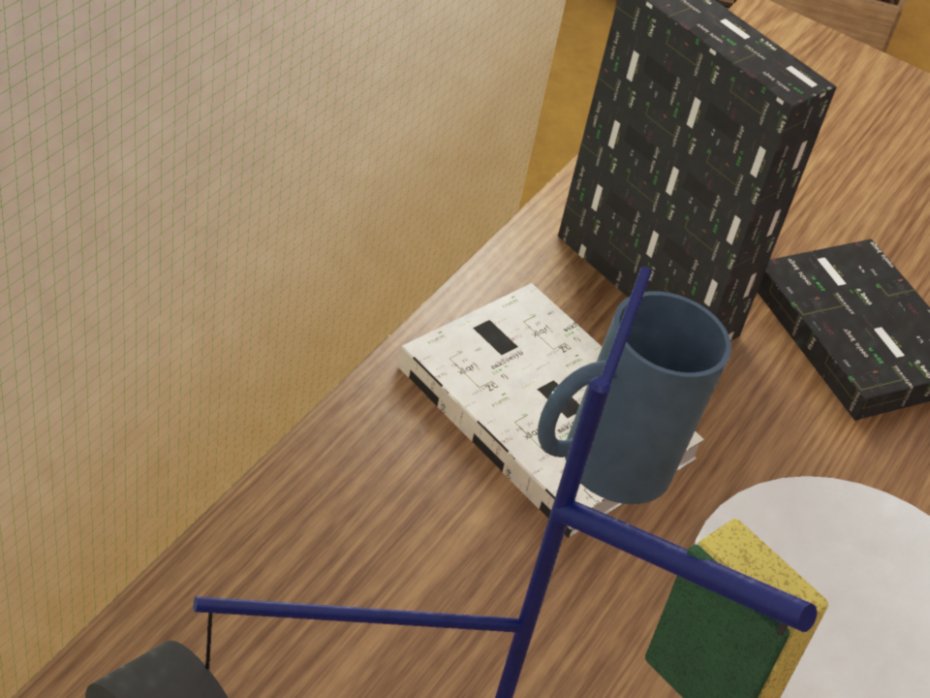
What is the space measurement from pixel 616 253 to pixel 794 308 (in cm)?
16.5

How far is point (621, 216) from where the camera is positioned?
1356 millimetres

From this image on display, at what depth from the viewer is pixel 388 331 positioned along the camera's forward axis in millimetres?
1985

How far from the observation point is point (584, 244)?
4.629 ft

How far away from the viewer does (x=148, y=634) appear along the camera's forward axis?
3.530 ft

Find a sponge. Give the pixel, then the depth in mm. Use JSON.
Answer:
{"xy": [728, 631], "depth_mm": 721}

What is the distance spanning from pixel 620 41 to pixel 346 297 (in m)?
0.626

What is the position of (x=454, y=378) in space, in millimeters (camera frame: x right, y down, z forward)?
(-8, 24, 1257)

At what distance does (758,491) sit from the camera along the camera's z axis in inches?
48.41

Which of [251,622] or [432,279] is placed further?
[432,279]

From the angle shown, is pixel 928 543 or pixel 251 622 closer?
pixel 251 622

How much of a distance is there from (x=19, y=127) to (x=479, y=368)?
1.331 feet

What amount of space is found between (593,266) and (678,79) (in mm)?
230

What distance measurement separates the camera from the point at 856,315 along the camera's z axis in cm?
137.9

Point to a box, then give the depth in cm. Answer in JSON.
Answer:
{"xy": [854, 324], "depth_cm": 137.1}

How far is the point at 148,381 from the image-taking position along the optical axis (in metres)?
1.479

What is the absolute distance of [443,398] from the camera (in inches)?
49.38

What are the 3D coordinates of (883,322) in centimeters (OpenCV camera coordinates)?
(37.2, -2.4, 137.8)

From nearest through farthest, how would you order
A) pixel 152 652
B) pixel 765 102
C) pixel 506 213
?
pixel 152 652, pixel 765 102, pixel 506 213
